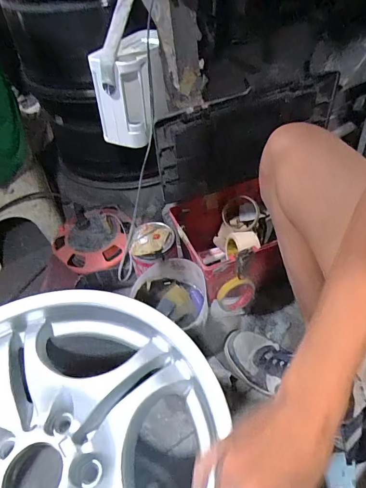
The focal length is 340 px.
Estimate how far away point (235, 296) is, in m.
0.73
